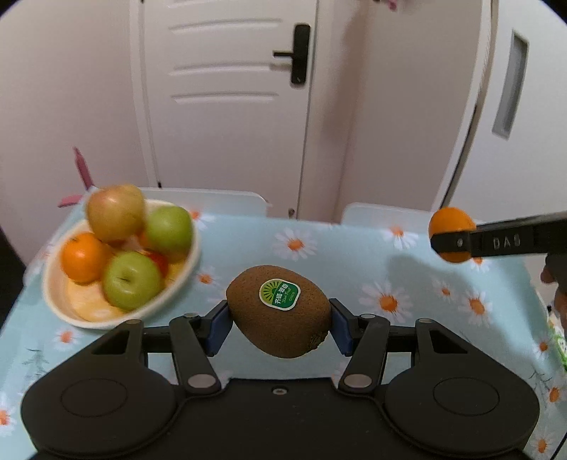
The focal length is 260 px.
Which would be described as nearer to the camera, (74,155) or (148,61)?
(74,155)

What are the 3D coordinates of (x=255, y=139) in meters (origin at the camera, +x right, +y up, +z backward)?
(-0.115, 0.482, -1.143)

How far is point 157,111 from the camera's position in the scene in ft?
3.435

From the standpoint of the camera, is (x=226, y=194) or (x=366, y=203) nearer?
(x=226, y=194)

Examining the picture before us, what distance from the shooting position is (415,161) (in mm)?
476

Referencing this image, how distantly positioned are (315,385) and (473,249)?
0.475 ft

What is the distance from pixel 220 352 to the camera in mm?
216

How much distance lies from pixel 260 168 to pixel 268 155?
7.6 cm

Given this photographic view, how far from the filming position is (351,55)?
2.782 ft

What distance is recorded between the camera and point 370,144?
790mm

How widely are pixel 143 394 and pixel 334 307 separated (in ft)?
0.325

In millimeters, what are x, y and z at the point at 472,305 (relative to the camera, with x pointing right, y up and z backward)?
(241, -77, -263)

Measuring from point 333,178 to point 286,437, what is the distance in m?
1.298

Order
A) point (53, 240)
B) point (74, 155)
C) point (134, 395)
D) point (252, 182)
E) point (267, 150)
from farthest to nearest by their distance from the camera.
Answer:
point (252, 182)
point (267, 150)
point (74, 155)
point (53, 240)
point (134, 395)

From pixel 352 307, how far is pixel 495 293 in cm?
22.7

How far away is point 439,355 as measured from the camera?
0.065m

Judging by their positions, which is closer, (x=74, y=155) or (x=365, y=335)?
(x=365, y=335)

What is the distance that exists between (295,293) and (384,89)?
0.752 meters

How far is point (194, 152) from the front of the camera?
3.919ft

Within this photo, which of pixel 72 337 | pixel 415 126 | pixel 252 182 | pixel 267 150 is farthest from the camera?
pixel 252 182

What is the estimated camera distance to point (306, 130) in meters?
1.102

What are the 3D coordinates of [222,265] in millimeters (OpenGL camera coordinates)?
(-66, -23, -295)

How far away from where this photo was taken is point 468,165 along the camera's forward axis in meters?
0.349
